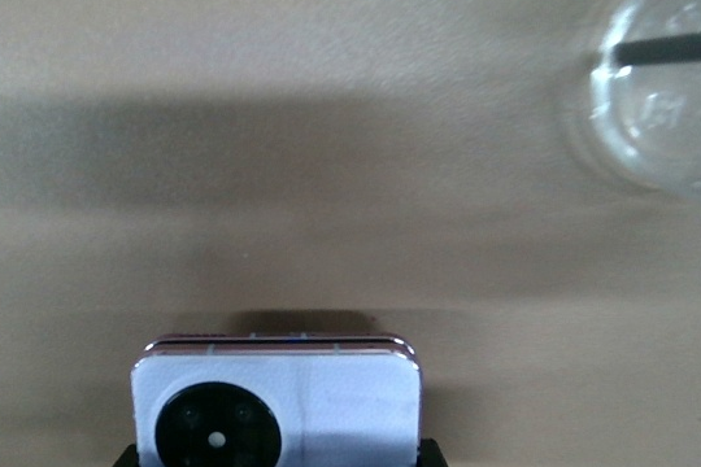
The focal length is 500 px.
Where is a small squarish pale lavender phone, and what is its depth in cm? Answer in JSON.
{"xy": [279, 440], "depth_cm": 12.6}
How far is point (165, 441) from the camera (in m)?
0.12
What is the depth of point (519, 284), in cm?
14.8
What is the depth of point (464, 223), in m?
0.14
